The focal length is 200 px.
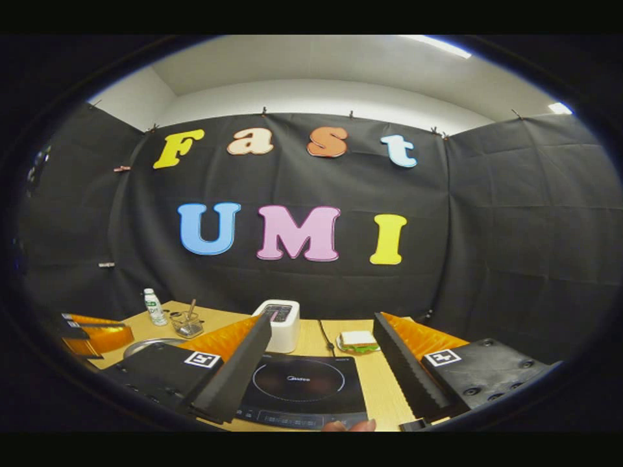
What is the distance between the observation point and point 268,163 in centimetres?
89.5

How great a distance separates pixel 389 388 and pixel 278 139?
1.20m

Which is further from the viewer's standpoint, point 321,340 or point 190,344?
point 321,340

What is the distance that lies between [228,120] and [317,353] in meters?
1.37

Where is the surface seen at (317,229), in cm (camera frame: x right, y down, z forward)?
(2.7, -1.8, 88.6)

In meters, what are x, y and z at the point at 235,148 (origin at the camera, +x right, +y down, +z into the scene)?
(-0.411, -0.527, 0.891)

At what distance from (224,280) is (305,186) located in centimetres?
65.9

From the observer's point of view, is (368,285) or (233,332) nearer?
(233,332)

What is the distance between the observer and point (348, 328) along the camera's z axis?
69.2 cm

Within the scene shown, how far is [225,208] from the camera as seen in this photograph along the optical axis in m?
0.90

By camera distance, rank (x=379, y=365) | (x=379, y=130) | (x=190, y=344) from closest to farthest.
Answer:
1. (x=190, y=344)
2. (x=379, y=365)
3. (x=379, y=130)

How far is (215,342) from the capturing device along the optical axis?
8.6cm

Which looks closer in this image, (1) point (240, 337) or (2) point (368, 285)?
(1) point (240, 337)

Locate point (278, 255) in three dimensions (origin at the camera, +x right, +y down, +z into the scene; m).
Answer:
(-0.154, 0.111, 0.893)

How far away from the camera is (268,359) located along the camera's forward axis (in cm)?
40.9

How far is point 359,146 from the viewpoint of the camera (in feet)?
2.89

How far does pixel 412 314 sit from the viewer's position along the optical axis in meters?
0.88

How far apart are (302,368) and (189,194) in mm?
1022

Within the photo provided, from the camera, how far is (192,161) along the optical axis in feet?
2.81

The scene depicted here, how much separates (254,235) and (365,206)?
1.767 feet

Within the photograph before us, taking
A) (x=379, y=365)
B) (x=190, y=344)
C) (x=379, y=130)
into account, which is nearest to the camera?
(x=190, y=344)

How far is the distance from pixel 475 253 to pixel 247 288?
3.816 feet

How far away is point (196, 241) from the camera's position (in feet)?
2.91
